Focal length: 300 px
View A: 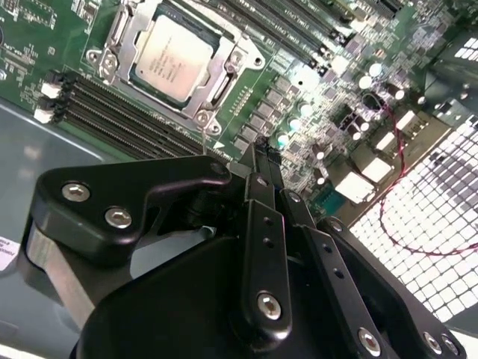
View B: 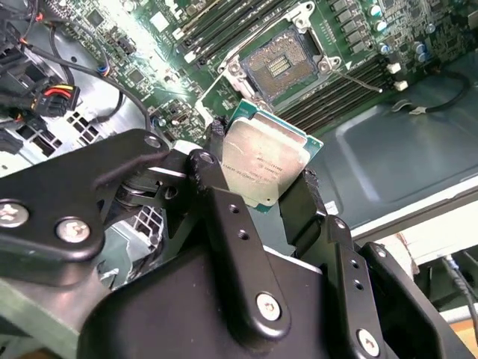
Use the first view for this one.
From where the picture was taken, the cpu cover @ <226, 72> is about nineteen centimetres away.
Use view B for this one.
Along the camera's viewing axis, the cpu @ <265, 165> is fifteen centimetres out.
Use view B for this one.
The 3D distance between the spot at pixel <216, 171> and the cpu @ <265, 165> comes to four centimetres.
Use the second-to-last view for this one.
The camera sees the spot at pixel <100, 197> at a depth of seven centimetres.
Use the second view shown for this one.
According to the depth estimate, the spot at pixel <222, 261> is seven centimetres from the camera.
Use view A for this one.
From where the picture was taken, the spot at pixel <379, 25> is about eighteen centimetres away.
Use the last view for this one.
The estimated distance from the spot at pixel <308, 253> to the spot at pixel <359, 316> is four centimetres.
